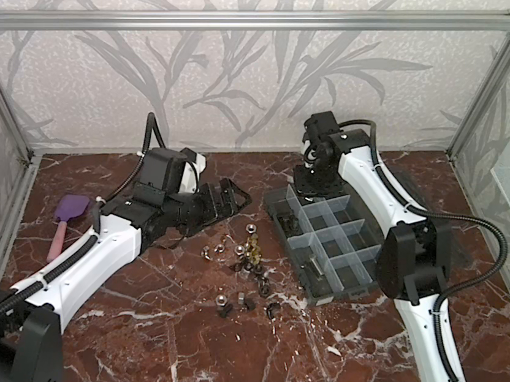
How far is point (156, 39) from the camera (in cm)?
102.6
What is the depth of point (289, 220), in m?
1.068
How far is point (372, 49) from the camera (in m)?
1.052
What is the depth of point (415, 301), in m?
0.677
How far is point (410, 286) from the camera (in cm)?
67.6
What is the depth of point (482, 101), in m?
1.125
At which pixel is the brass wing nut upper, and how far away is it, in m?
(255, 253), 1.024 m
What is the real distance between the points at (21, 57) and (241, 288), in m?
0.735
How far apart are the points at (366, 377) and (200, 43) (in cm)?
78.7
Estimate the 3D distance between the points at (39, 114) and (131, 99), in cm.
25.2
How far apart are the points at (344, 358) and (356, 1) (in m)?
0.740
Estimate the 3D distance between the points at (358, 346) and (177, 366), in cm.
35.9
